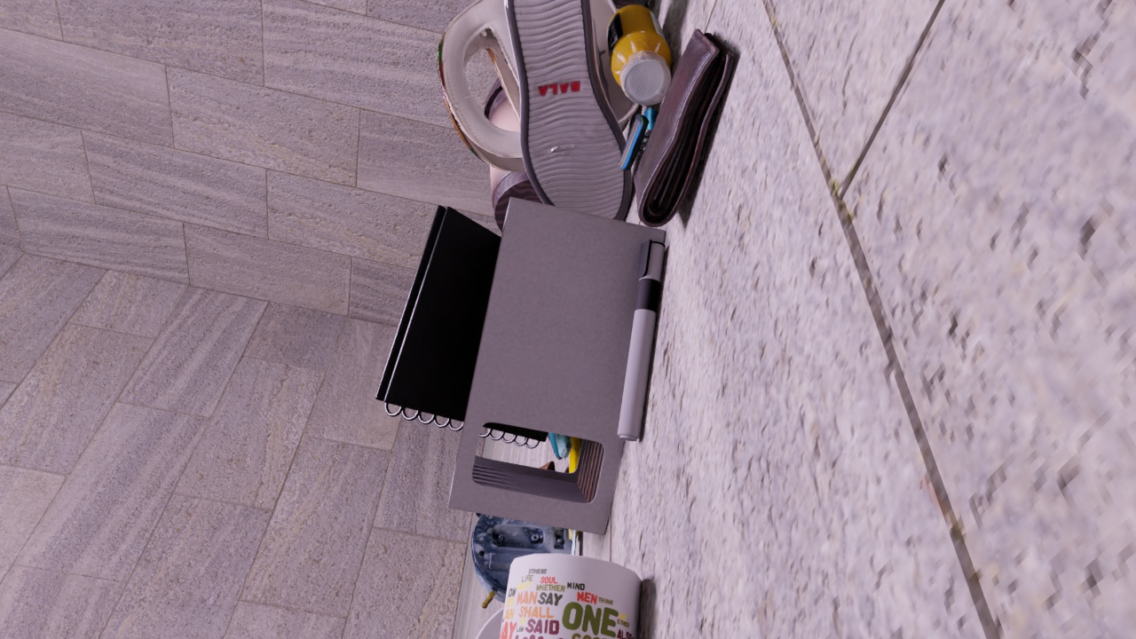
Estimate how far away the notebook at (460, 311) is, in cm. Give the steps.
Edge pixels: (454, 209), (454, 431)
Real size ≈ 19.8 cm
Size in pixels = 431 - 209 = 222 px
Focal length ≈ 810 px
Distance = focal length × real size / size in pixels = 810 × 19.8 / 222 = 72.2 cm
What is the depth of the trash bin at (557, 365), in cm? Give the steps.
Edge pixels: (596, 216), (532, 523)
Real size ≈ 24.6 cm
Size in pixels = √((596 - 532)² + (523 - 216)²) = 314 px
Distance = focal length × real size / size in pixels = 810 × 24.6 / 314 = 63.5 cm
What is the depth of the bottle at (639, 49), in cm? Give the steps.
Edge pixels: (635, 5), (645, 107)
Real size ≈ 9.1 cm
Size in pixels = √((645 - 635)² + (107 - 5)²) = 102 px
Distance = focal length × real size / size in pixels = 810 × 9.1 / 102 = 72.3 cm
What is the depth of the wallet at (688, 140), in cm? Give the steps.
Edge pixels: (720, 40), (646, 225)
Real size ≈ 13.5 cm
Size in pixels = √((720 - 646)² + (225 - 40)²) = 199 px
Distance = focal length × real size / size in pixels = 810 × 13.5 / 199 = 54.9 cm
